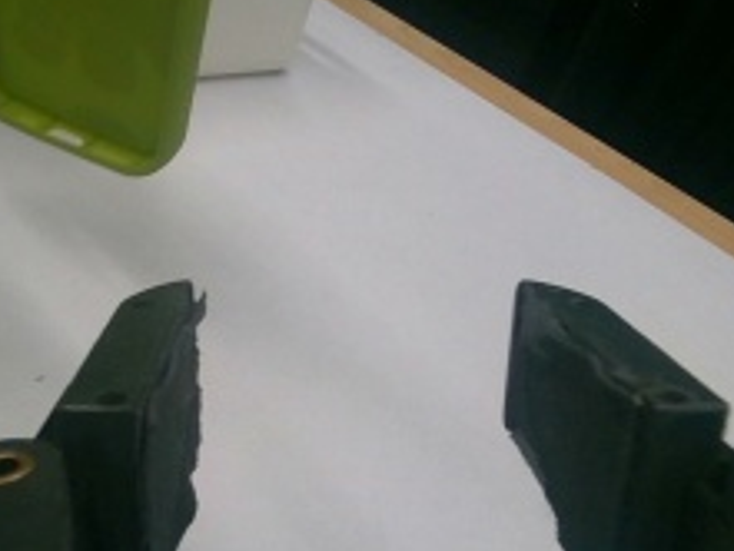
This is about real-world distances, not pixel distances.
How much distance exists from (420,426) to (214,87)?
0.246m

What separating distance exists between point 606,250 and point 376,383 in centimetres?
18.7

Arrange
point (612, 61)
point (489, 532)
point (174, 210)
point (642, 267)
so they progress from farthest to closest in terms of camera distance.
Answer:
point (612, 61)
point (642, 267)
point (174, 210)
point (489, 532)

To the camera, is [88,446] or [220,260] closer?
[88,446]

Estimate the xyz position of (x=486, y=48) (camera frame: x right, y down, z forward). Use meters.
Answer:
(0.256, -0.500, 1.633)

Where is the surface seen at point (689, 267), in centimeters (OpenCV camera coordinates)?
(17.2, -0.4, 40.9)

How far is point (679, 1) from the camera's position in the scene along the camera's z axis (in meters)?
1.564

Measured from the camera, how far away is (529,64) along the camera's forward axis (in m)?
1.601

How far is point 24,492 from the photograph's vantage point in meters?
0.061

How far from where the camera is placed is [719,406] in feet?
0.240

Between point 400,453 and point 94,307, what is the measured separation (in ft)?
0.391

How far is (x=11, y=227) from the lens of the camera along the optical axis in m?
0.270

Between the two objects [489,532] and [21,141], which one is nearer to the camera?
[489,532]

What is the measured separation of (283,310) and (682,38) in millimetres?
1595

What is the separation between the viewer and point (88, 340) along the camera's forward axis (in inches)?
9.38

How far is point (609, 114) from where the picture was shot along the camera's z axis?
1725 millimetres

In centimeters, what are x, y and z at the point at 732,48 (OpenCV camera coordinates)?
(75.6, -47.5, 160.2)

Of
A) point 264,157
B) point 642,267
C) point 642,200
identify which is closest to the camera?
point 264,157

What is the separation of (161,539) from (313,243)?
25.0cm

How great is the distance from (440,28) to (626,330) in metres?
1.681

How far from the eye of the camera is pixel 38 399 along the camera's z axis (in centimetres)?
21.3

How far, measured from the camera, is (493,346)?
306mm

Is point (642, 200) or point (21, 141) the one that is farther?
point (642, 200)
